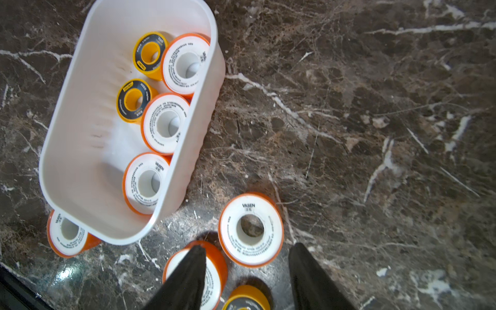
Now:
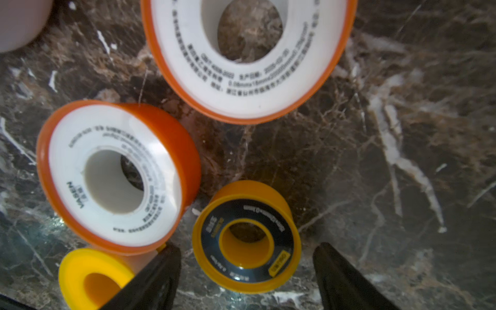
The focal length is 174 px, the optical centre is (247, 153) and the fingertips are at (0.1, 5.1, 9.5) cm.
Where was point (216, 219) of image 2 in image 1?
[233, 306]
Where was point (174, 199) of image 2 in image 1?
[216, 292]
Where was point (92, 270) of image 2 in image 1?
out of view
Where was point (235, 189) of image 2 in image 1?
[242, 291]
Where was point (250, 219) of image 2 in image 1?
[248, 308]
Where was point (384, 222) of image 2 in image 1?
out of view
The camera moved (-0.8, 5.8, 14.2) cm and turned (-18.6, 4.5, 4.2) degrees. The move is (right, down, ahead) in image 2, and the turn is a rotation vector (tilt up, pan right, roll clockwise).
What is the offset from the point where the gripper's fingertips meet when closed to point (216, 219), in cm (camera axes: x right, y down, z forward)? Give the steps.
Match in image 1: (233, 306)
Lens distortion: small, but non-square pixels can throw off triangulation
Estimated depth ≈ 9.0 cm
Right of the camera ≈ -1.6 cm
Down from the camera ≈ 3.2 cm
Offset = (right, down, depth) − fingertips = (-1.6, 3.2, 9.0) − (0.1, 5.1, 9.5) = (-1.7, -1.9, -0.5) cm
Is that point where the fingertips would close? no
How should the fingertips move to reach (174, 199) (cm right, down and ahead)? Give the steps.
Match in image 1: (216, 292)
Lens distortion: small
Without the rotation = (216, 292) rotated by (18.6, -4.5, -4.2) degrees = (215, 219)
Shift in x = 215 − 174 = 41 px
Pixels from centre = 215 − 247 = -32 px
Depth = (focal length × move right − pixels from centre × move ahead) ÷ shift = (174 × (-0.8) − (-32) × 14.2) ÷ 41 = (-139.2 − (-454.4)) ÷ 41 = 315.2 ÷ 41 = 7.7 cm
Right of the camera = (x − centre x) × depth ÷ focal length = (174 − 247) × 7.7 ÷ 174 = -3.2 cm
Down from the camera = (y − centre y) × depth ÷ focal length = (199 − 153) × 7.7 ÷ 174 = 2.0 cm
Offset = (right, down, depth) − fingertips = (-3.2, 2.0, 7.7) − (0.1, 5.1, 9.5) = (-3.3, -3.1, -1.8) cm
Is that point where the fingertips would close? no
